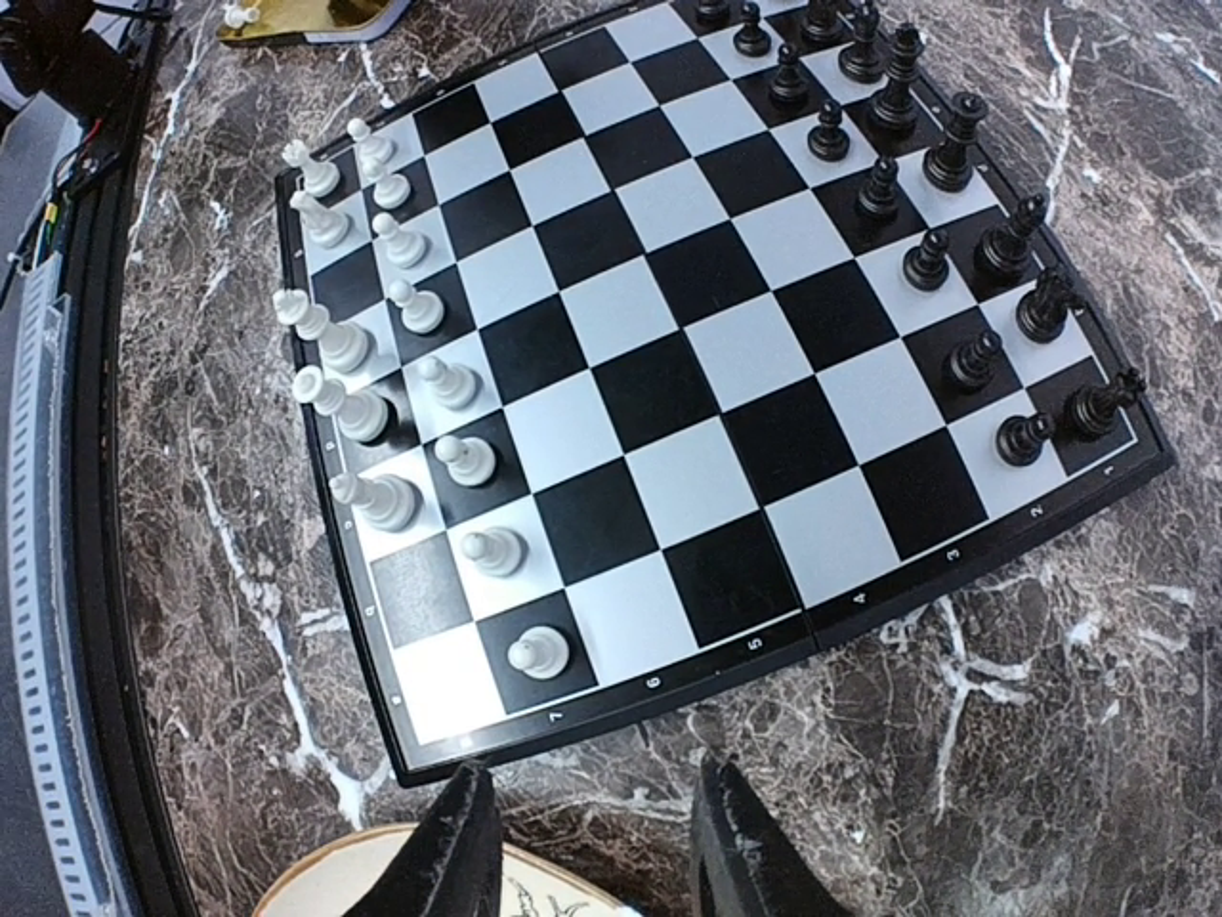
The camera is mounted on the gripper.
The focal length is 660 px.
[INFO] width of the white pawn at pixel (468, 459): 1.5 cm
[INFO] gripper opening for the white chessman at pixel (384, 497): 1.6 cm
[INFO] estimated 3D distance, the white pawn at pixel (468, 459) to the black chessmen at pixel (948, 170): 19.1 cm
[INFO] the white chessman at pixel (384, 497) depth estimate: 20.6 cm
